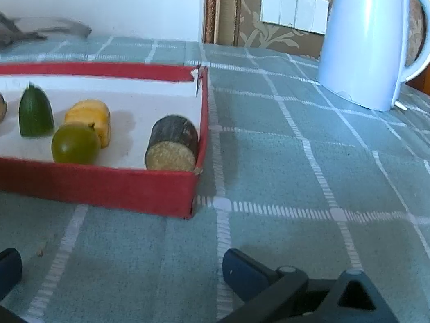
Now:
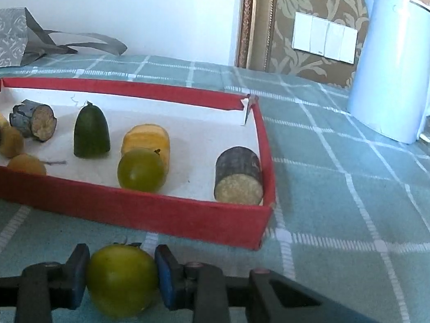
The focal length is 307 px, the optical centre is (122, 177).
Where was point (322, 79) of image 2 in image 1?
[294, 50]
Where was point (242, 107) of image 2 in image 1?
[192, 79]
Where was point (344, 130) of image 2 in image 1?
[309, 98]
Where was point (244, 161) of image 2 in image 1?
[175, 128]
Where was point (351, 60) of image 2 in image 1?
[323, 31]
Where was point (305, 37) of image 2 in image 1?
[274, 9]
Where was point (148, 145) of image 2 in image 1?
[85, 120]
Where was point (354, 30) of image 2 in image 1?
[326, 1]
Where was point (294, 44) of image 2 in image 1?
[262, 17]
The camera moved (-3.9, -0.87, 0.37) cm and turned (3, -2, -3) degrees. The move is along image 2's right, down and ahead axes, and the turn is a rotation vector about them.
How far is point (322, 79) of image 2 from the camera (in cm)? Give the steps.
Same point in image 1: (294, 50)
Lens distortion: too large to triangulate
Depth ≈ 59.8 cm
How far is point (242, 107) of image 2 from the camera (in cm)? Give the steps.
Same point in image 1: (192, 79)
Lens distortion: too large to triangulate
Depth ≈ 31.0 cm
